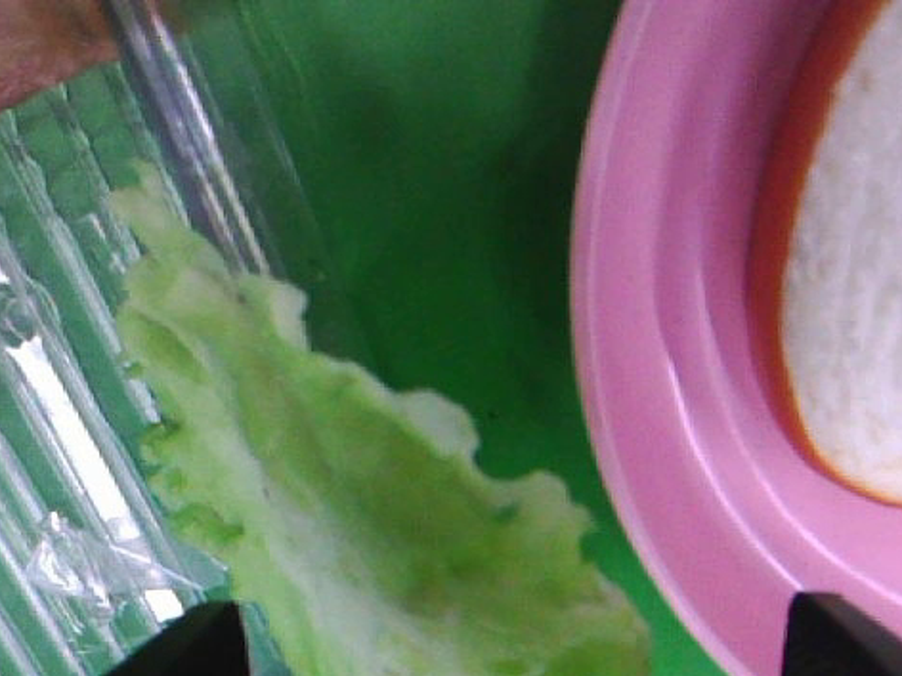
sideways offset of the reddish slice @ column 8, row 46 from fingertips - 7.9 cm to the left
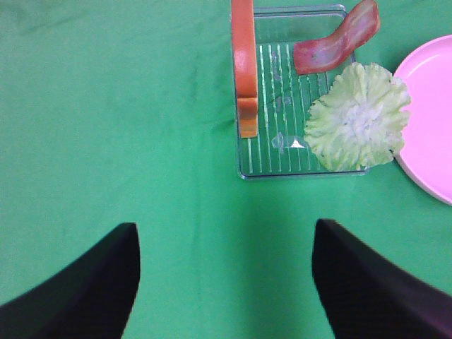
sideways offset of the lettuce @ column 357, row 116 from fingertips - 14.1 cm to the right
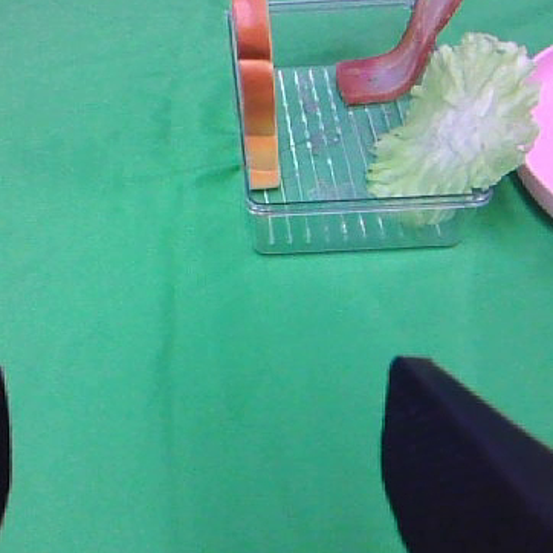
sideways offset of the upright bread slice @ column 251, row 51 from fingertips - 3.6 cm to the right
